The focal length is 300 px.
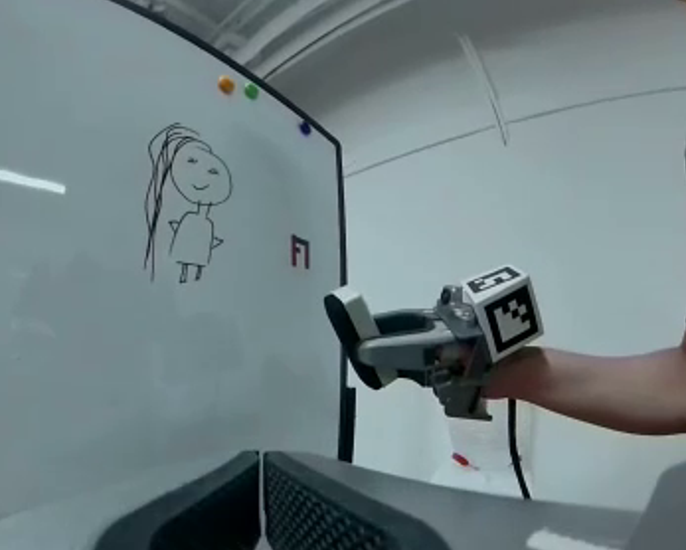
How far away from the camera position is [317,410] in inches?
20.04

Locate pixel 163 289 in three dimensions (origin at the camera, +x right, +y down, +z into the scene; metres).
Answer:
(-0.204, 0.014, 0.300)

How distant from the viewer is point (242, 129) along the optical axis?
464mm

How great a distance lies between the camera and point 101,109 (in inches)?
10.36

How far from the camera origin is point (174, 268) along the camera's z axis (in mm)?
319

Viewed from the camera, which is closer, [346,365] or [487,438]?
[346,365]

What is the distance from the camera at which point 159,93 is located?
1.104 feet

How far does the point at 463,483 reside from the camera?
802 millimetres

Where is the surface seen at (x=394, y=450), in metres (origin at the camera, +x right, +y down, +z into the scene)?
(0.223, 0.654, 1.048)

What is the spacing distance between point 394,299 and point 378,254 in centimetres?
22.6

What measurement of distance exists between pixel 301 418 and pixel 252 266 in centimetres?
27.1

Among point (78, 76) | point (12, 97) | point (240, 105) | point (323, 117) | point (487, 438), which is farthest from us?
point (323, 117)

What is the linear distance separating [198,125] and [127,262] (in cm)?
24.3

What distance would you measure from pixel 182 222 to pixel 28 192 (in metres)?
0.183

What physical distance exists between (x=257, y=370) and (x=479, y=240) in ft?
3.478

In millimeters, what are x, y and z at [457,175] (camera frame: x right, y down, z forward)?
(500, -427, 1293)

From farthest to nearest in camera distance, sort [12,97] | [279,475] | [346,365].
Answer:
[346,365] > [12,97] > [279,475]

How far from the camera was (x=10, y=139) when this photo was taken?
0.564 feet

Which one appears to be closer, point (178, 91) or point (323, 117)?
point (178, 91)

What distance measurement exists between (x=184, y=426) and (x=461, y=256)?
1157 millimetres

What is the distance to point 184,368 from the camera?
305 millimetres

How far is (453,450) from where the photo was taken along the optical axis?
86.3 cm

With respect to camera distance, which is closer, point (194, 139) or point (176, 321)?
point (176, 321)
